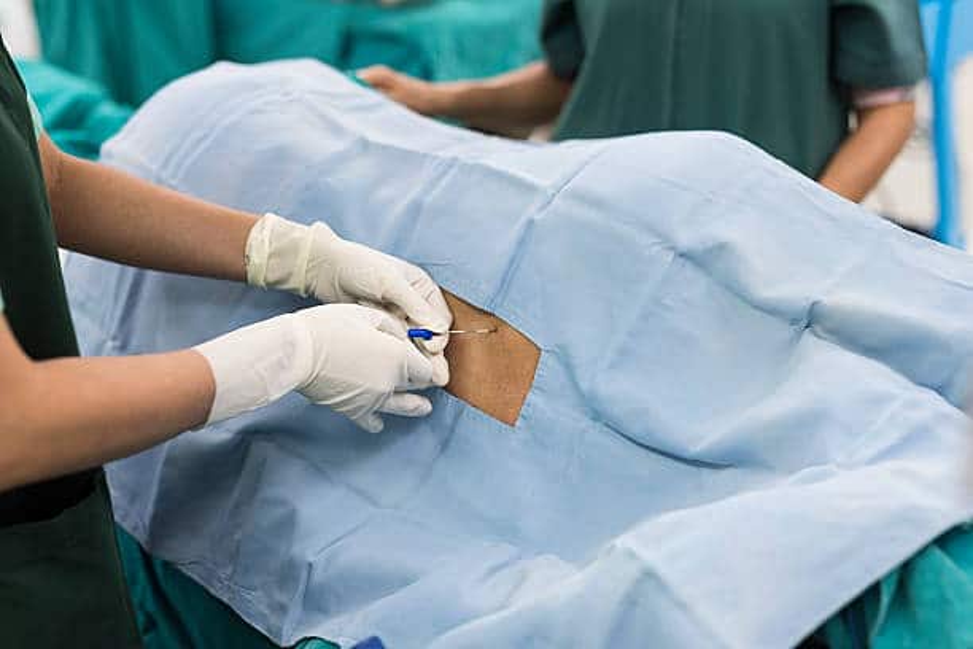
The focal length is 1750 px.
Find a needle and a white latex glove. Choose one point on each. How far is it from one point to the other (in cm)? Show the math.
Needle: at (449, 333), depth ≈ 140.3 cm
White latex glove: at (323, 365), depth ≈ 129.8 cm
Offset in the image plane ≈ 9.4 cm
Depth offset = 140.3 - 129.8 = 10.5 cm
Total distance = √(offset in the image plane² + depth offset²) = √(9.4² + 10.5²) = 14.1 cm
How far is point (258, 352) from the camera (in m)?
1.259
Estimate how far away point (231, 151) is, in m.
1.564
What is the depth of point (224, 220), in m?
1.450
